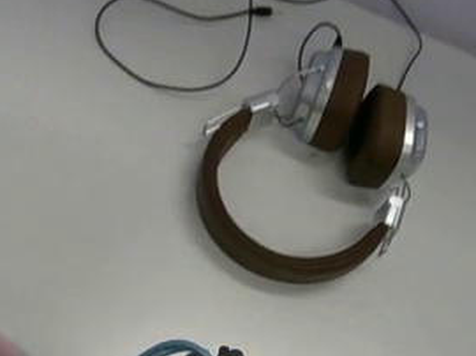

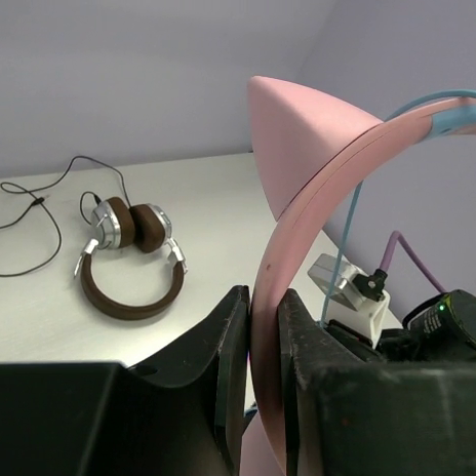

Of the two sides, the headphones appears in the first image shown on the right.
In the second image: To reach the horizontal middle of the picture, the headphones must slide right.
